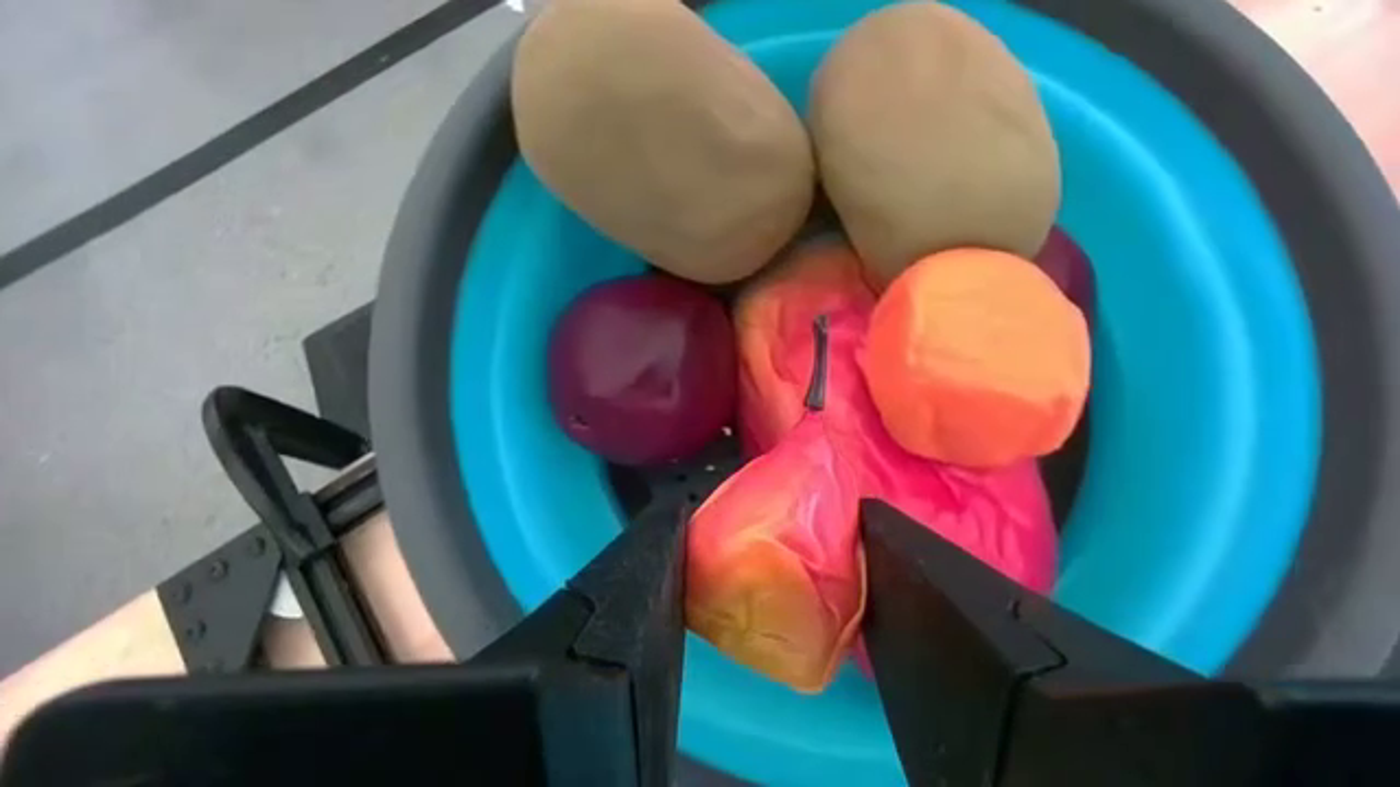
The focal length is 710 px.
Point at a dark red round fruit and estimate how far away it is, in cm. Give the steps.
Pixel: (639, 370)
Edge pixels: (642, 276), (642, 464)
Apparent size = 464 - 276 = 188 px
True size: about 4.4 cm
Depth = focal length * true size / apparent size = 710 * 4.4 / 188 = 16.6 cm
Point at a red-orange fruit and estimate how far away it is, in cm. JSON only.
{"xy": [773, 567], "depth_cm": 8.8}
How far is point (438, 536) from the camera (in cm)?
13.4
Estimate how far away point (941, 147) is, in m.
0.134
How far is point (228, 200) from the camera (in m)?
1.408
